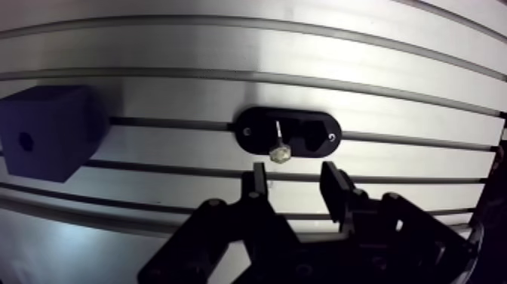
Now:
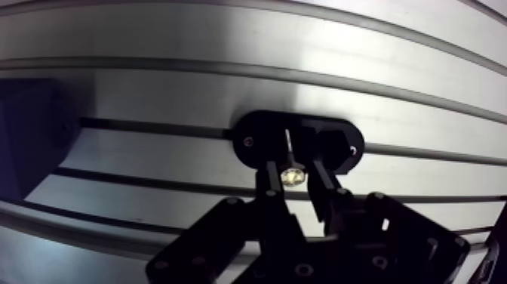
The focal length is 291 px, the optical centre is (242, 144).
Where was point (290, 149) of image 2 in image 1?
[279, 135]
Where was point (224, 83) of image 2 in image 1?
[227, 86]
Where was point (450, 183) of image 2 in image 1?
[425, 166]
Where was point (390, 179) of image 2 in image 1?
[368, 162]
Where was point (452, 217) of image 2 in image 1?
[430, 197]
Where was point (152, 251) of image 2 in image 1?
[168, 230]
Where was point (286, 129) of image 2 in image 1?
[276, 121]
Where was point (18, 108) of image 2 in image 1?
[62, 108]
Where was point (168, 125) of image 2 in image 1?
[183, 121]
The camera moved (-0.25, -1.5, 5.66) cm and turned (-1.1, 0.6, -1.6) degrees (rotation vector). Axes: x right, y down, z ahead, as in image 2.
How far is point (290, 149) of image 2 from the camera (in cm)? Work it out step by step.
Same point in image 1: (279, 135)
Lens distortion: small
Without the rotation = (279, 135) rotated by (1.1, -0.6, 1.6) degrees = (276, 130)
Disparity in y = 130 - 149 = -19 px
Pixels from centre = 130 - 144 = -14 px
Depth = (focal length * move down - pixels from centre * move ahead) / disparity = (291 * (-1.5) - (-14) * 5.66) / (-19) = (-436.5 - (-79.24)) / (-19) = -357.26 / (-19) = 18.8 cm
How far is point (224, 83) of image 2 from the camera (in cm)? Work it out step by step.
Same point in image 1: (227, 86)
Lens distortion: small
Without the rotation = (227, 86) rotated by (1.1, -0.6, 1.6) degrees = (226, 80)
Disparity in y = 80 - 83 = -3 px, too small to triangulate
Depth ~ 20.6 cm
